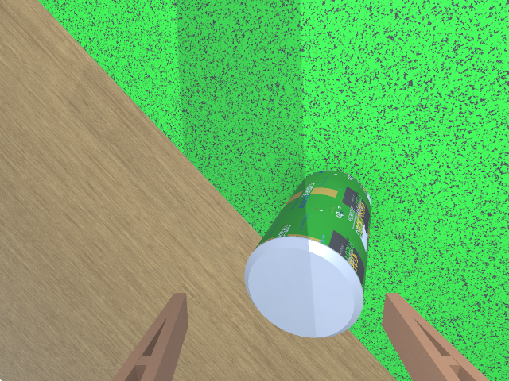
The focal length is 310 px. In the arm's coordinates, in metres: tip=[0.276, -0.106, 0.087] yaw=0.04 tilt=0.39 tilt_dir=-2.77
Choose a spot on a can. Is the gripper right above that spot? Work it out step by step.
Can: pixel (314, 258)
Spot straight below the gripper: (344, 161)
Offset right in the picture ≈ 0.000 m
Offset up in the picture ≈ -0.015 m
Picture right, in the arm's axes = (cos(yaw), sin(yaw)) = (cos(0.04), sin(0.04)) = (0.999, 0.040)
Picture up, in the arm's axes = (-sin(yaw), cos(yaw)) = (-0.040, 0.999)
Move = offset right · picture right + offset up · picture up = 0.000 · (0.999, 0.040) + (-0.015) · (-0.040, 0.999) = (0.001, -0.015) m
Target = tip + move = (0.276, -0.106) + (0.001, -0.015) = (0.277, -0.121) m
Length of the move = √(0.001² + (-0.015)²) = 0.015 m
Lined up (within 0.02 m)? 0.015 < 0.02, so yes
